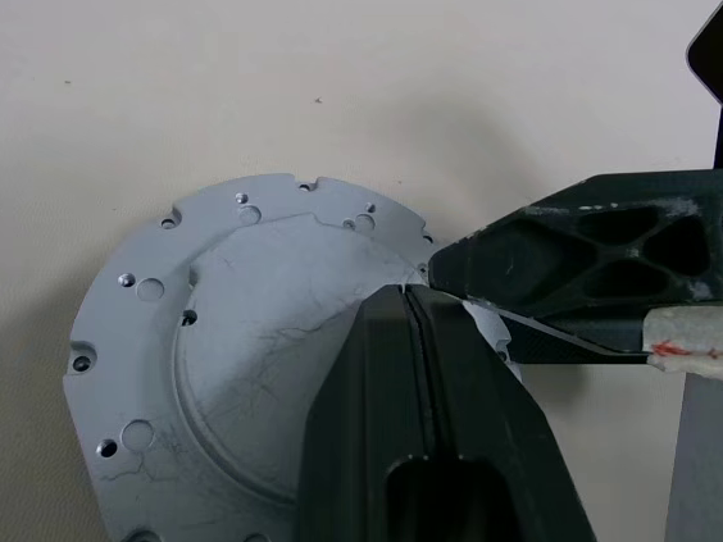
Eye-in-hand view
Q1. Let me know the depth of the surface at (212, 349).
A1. roughly 3.5 inches

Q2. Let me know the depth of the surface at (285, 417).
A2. roughly 3.4 inches

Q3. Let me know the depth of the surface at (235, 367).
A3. roughly 3.5 inches

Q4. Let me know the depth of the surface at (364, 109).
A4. roughly 7.3 inches

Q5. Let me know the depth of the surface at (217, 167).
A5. roughly 5.9 inches

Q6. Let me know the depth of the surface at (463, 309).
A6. roughly 3.3 inches

